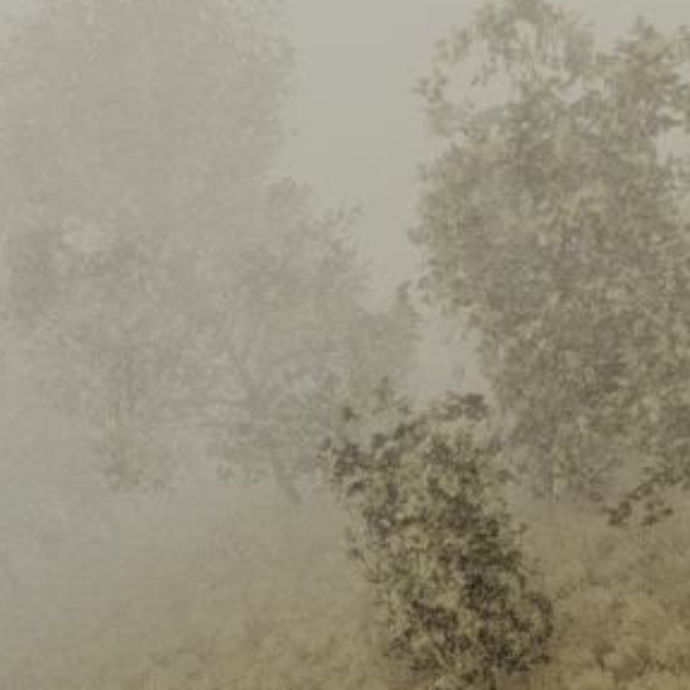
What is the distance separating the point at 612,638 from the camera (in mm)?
8897

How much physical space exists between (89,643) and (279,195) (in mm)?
13237

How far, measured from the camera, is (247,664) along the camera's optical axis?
13506 millimetres

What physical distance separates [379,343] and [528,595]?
12.9 metres

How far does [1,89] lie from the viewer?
22.3m

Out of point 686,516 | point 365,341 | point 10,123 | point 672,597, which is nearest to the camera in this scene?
point 672,597

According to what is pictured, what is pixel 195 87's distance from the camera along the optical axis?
2047cm

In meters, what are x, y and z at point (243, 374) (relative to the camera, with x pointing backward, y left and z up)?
(-24.03, 3.26, -1.08)

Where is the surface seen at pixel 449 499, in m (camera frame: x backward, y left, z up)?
(-8.63, -1.17, -1.81)

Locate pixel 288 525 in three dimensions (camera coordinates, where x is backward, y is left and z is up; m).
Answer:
(-21.91, 1.70, -5.40)

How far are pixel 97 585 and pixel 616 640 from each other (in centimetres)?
2283

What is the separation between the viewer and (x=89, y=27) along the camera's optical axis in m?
20.4

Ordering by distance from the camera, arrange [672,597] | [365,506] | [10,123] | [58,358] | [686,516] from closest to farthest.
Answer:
[672,597] → [365,506] → [686,516] → [10,123] → [58,358]

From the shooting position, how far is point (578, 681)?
8055 millimetres

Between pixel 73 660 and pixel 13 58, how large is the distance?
16.0m

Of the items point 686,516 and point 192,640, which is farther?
point 192,640

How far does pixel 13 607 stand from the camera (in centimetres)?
3144

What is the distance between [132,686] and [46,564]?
3236cm

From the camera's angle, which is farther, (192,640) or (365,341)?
(365,341)

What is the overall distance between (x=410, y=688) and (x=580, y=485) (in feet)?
14.6
